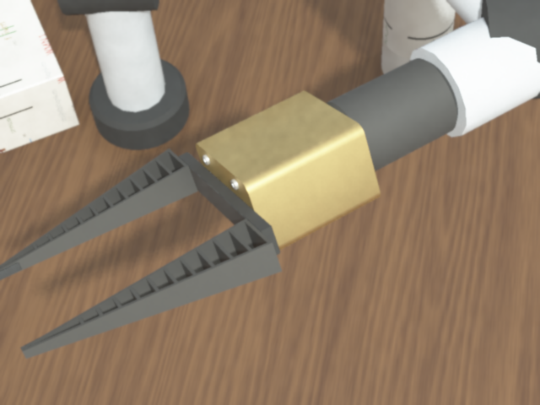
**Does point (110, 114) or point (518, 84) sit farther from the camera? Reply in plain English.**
I'd go with point (110, 114).

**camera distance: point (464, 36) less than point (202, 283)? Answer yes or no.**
No

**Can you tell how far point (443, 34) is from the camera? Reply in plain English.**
About 34.7 in from the camera.

